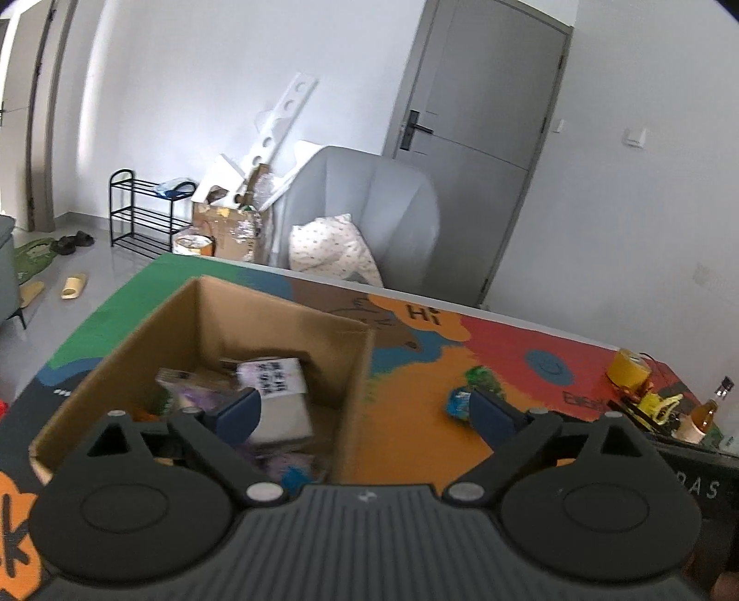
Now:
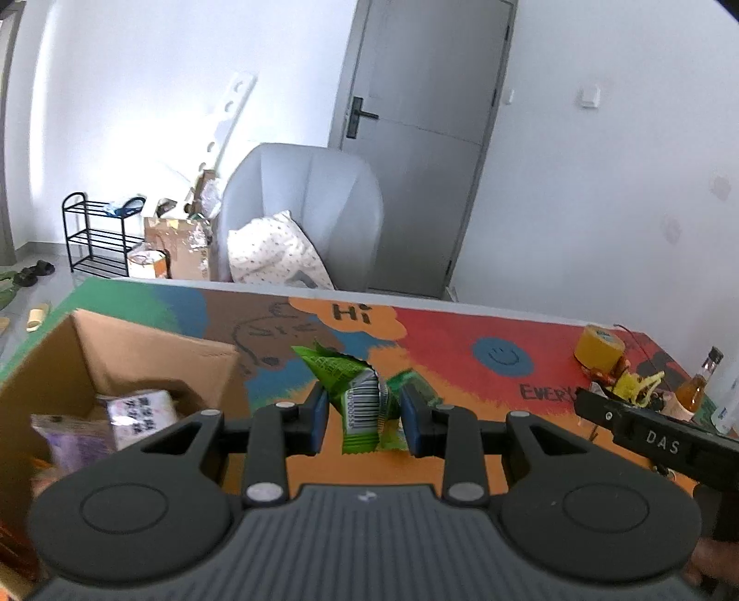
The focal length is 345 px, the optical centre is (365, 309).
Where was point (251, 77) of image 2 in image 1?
[312, 80]
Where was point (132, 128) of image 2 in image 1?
[188, 113]
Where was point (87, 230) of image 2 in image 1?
[131, 207]
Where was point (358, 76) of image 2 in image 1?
[416, 90]
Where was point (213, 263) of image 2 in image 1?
[258, 255]
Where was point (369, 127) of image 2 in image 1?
[423, 141]
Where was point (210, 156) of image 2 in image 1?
[266, 151]
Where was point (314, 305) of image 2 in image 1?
[390, 303]
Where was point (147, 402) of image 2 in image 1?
[278, 367]
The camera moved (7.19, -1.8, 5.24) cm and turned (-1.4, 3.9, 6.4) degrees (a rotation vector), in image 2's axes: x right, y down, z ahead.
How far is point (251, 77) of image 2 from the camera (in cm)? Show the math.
In image 1: (312, 80)
Lens distortion: too large to triangulate
Depth by eye ≈ 141.8 cm
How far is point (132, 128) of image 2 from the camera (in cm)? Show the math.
In image 1: (188, 113)
Lens distortion: too large to triangulate
Depth by eye ≈ 144.9 cm
